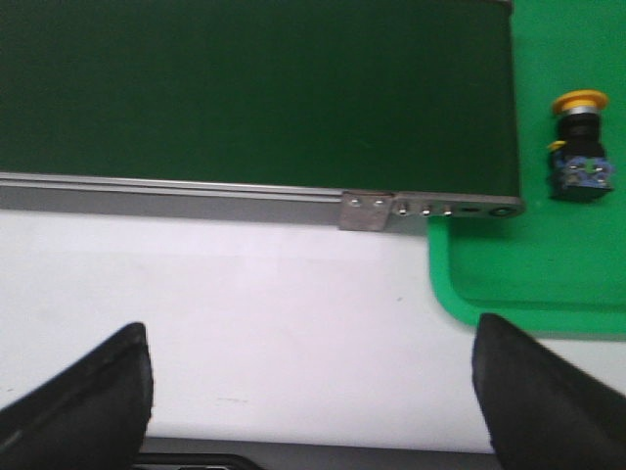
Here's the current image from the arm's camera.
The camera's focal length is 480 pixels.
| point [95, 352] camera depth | 95mm |
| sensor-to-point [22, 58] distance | 325mm |
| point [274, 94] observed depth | 318mm |
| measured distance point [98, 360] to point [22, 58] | 310mm |
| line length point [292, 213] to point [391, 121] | 99mm |
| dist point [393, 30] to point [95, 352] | 301mm |
